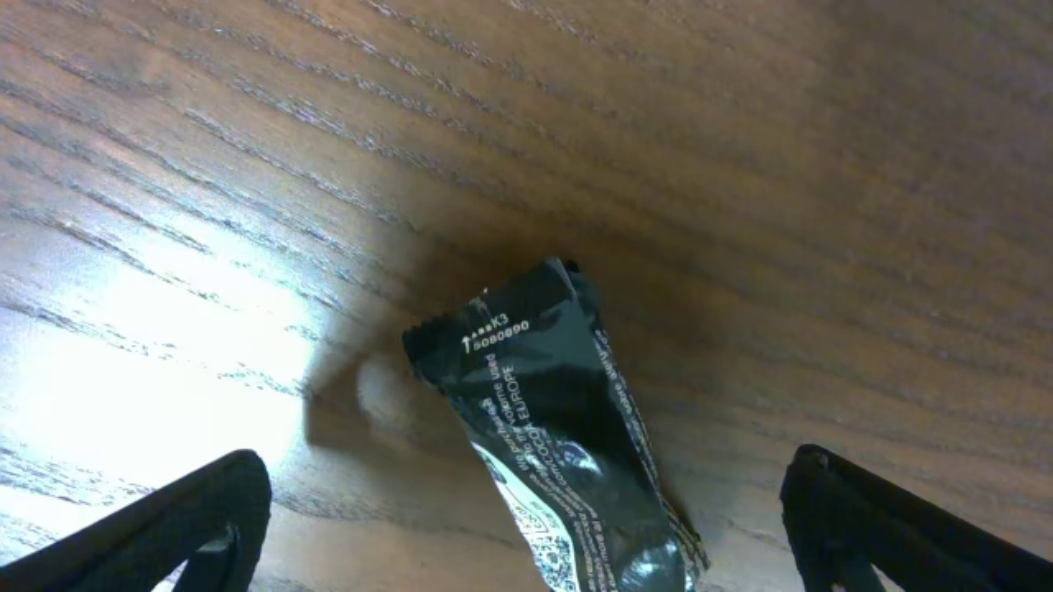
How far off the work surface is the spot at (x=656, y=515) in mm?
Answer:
25
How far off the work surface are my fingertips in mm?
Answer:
17
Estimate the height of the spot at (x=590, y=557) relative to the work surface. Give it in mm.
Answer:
20
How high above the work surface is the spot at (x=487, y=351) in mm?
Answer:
15
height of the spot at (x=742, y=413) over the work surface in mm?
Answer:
0
